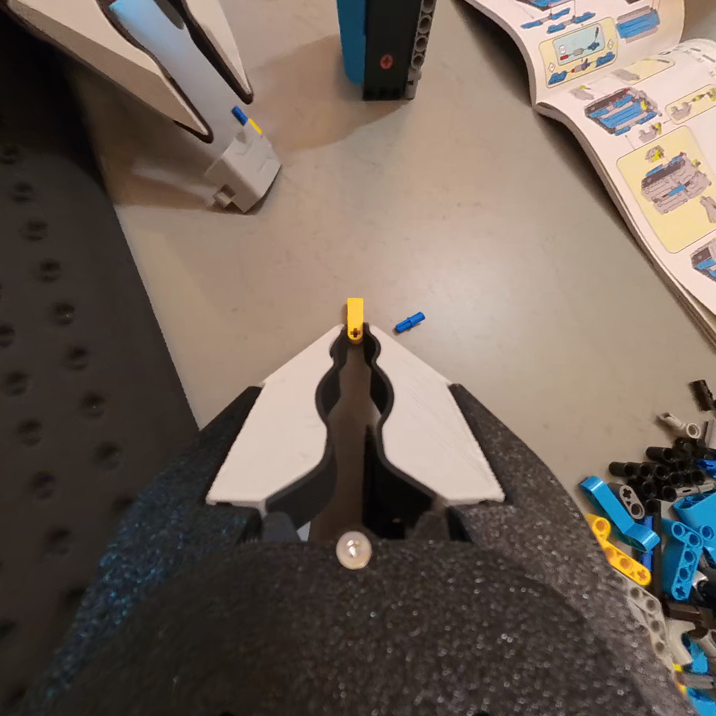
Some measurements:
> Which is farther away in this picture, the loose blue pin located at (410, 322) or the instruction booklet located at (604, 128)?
The instruction booklet.
